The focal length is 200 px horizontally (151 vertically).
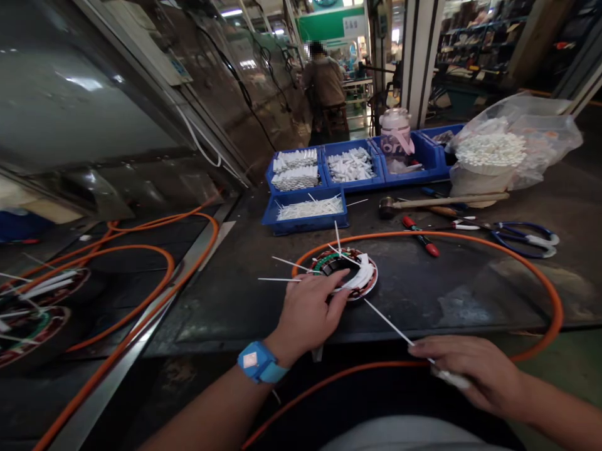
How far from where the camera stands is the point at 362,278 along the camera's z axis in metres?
0.285

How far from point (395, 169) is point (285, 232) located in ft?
1.271

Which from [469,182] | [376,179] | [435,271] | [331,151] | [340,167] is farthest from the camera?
[331,151]

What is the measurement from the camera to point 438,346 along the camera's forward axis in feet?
0.578

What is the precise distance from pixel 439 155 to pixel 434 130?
20.5cm

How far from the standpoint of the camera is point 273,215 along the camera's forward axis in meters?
0.524

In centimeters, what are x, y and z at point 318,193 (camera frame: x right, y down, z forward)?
(4.8, -11.7, 53.8)

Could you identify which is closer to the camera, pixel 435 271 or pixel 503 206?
pixel 435 271

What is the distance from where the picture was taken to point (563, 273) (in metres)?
0.225

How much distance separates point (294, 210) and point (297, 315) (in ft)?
1.104

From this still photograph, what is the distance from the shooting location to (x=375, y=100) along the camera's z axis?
116.9 centimetres

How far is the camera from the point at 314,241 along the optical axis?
472mm

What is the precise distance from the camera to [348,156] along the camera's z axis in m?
0.608

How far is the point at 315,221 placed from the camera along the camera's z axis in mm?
460

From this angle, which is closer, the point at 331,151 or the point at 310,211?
the point at 310,211

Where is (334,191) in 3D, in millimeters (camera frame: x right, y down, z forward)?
(90, -124, 528)

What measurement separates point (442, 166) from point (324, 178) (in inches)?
12.59

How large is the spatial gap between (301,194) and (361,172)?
197mm

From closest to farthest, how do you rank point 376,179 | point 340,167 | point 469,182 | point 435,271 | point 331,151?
1. point 435,271
2. point 469,182
3. point 376,179
4. point 340,167
5. point 331,151

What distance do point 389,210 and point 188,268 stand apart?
50.0cm

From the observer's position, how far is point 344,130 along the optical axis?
2.737 metres

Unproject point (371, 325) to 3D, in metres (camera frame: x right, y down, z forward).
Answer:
(0.113, 0.215, 0.300)

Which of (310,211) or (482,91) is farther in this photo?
(482,91)
